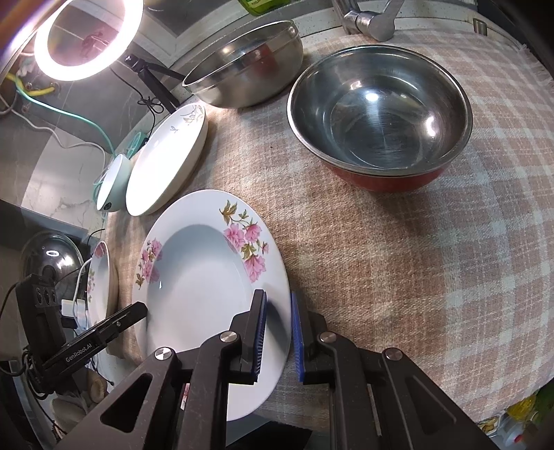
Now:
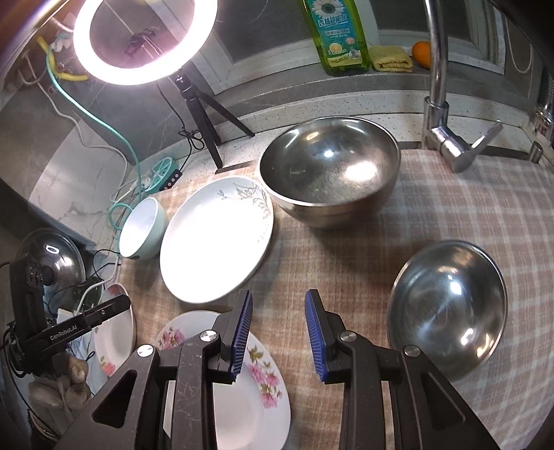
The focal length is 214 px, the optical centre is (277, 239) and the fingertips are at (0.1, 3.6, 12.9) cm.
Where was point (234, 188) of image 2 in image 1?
[181, 119]
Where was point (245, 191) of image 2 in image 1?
[190, 117]
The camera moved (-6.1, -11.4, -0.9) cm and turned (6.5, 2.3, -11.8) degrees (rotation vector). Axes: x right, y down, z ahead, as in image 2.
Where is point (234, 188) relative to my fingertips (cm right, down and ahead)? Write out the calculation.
Same point in image 1: (181, 119)
Lens distortion: too large to triangulate
Depth ≈ 30.2 cm
Right of the camera ≈ -6.4 cm
Down from the camera ≈ -7.5 cm
From the fingertips = (right, down, depth) − fingertips = (-6.4, -7.5, 30.2) − (0.1, 3.6, 12.9) = (-6.5, -11.1, 17.3) cm
Would the fingertips close on that exact spot? no
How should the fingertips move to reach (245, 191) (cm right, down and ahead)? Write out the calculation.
Same point in image 1: (190, 117)
Lens distortion: too large to triangulate
Depth ≈ 29.4 cm
Right of the camera ≈ -4.6 cm
Down from the camera ≈ -6.8 cm
From the fingertips = (right, down, depth) − fingertips = (-4.6, -6.8, 29.4) − (0.1, 3.6, 12.9) = (-4.7, -10.4, 16.5) cm
Would the fingertips close on that exact spot? no
